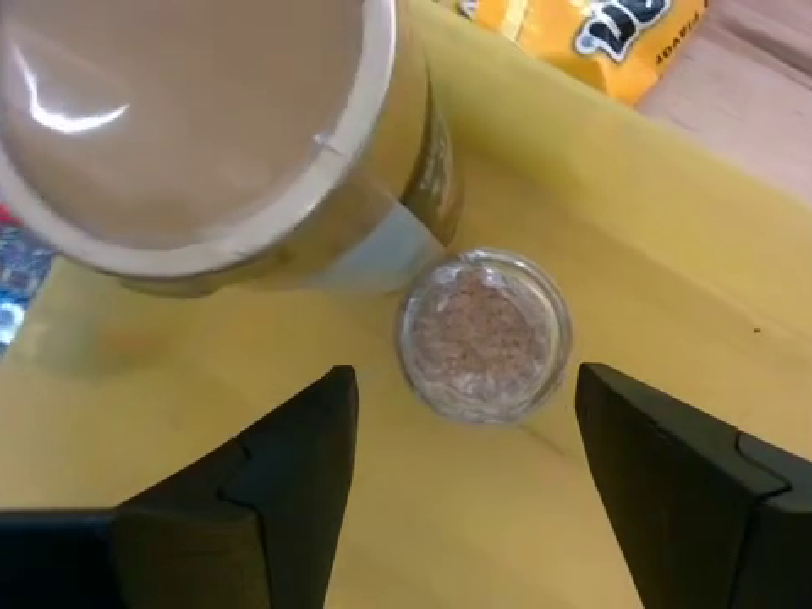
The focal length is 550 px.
Q1. If the tan-lidded jar at pixel (210, 136) is towed to the left on screen, is it being pulled toward the ramen pack at pixel (611, 41)? Return JSON.
A1. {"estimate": "no"}

Q2. If I add a logo on one half, which half keeps it off the ramen pack at pixel (611, 41), left or right? Return JSON.
A2. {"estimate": "left"}

Q3. If the tan-lidded jar at pixel (210, 136) were shoved to the left across the picture, would it head toward the middle or the edge? Return JSON.
A3. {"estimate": "the edge"}

Q4. Want the yellow tray at pixel (743, 303) farther from the image centre? Push it from which side, right or left? Return JSON.
A4. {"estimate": "left"}

Q5. If the camera may only move in a straight line, which of the ramen pack at pixel (611, 41) or the tan-lidded jar at pixel (210, 136) is the longer trip to bump? Return JSON.
A5. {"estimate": "the ramen pack"}

